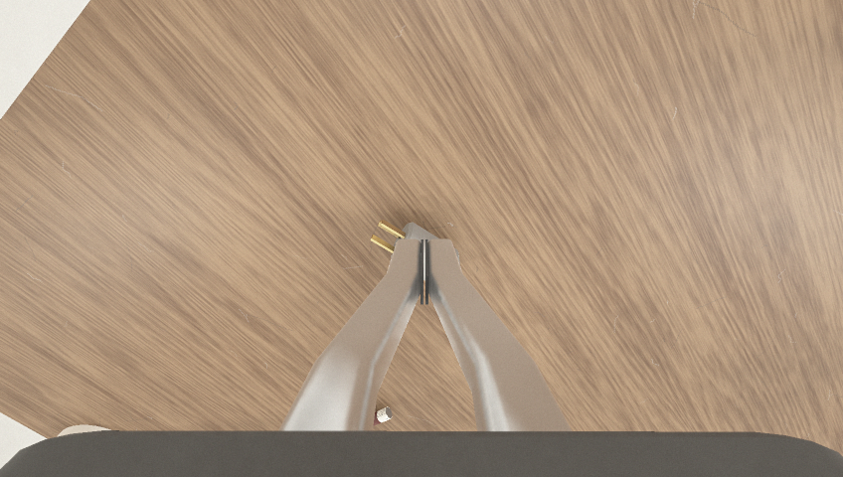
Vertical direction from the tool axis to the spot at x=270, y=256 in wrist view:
down
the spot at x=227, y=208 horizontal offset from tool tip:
13.5 cm left
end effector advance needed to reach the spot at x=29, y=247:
11.1 cm
